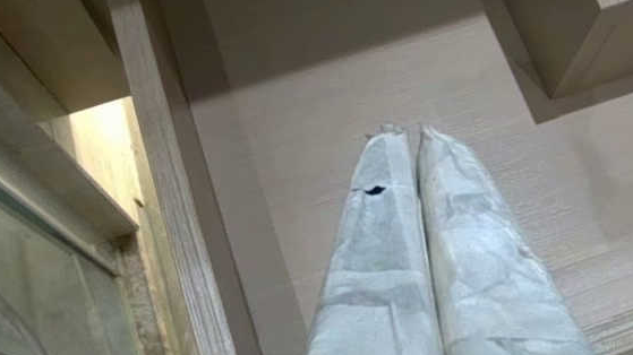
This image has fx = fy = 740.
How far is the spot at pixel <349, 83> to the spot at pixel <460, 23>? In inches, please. 4 in
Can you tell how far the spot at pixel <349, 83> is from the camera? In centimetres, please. 54 cm
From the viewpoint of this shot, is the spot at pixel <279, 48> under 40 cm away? no
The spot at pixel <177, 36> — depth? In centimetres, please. 56 cm
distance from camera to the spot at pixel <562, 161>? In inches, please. 20 in
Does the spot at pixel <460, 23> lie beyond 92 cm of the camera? no
